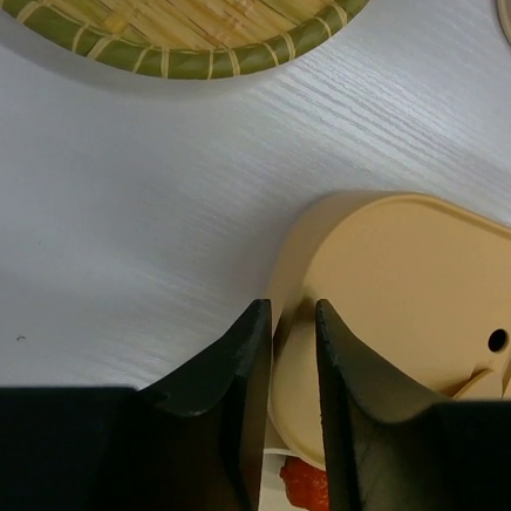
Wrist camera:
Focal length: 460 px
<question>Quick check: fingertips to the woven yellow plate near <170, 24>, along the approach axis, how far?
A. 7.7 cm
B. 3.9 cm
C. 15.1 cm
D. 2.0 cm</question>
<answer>A.</answer>
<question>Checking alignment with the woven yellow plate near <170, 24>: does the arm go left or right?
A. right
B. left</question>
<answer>B.</answer>
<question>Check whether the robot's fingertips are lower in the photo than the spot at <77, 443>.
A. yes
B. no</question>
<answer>B.</answer>
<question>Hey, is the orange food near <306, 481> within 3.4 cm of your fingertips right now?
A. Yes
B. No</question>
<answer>B.</answer>
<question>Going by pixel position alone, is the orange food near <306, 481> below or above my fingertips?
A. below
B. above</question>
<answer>A.</answer>
